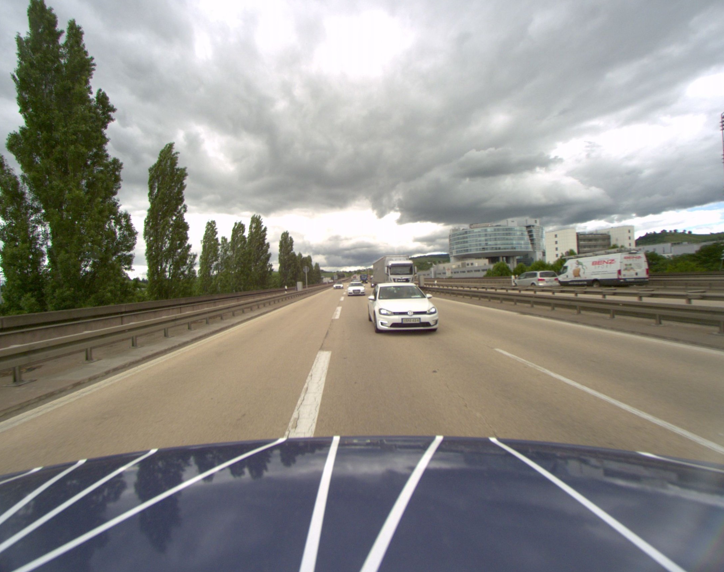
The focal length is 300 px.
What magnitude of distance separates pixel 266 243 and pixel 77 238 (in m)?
41.7

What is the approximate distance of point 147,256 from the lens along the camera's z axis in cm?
2770

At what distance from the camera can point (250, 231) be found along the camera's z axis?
5736 centimetres

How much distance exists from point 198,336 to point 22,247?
14830 millimetres

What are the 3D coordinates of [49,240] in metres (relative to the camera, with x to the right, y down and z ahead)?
(-19.25, -2.79, 17.07)

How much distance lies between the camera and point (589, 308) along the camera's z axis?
33.6 feet

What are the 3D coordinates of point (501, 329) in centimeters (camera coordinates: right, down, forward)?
(432, 136, 1003)

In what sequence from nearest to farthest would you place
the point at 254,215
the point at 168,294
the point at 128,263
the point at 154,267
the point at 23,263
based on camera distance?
the point at 23,263 → the point at 128,263 → the point at 154,267 → the point at 168,294 → the point at 254,215

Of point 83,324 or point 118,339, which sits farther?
point 83,324

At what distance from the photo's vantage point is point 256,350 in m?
7.50

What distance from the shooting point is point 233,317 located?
13.7 meters

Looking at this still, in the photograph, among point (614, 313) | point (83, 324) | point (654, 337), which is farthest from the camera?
point (614, 313)

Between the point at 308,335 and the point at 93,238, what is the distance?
16.0m

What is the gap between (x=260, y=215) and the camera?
58776 mm

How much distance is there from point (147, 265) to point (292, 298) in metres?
14.2

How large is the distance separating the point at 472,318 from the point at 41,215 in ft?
80.8

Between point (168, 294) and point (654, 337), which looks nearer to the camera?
point (654, 337)

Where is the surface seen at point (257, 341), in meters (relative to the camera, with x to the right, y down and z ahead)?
(-3.06, 1.61, 8.55)

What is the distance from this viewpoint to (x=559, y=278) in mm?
23492

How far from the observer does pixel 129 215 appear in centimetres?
2002

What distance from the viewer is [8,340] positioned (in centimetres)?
503

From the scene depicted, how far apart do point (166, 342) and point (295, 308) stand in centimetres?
1073

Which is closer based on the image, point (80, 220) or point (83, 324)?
point (83, 324)
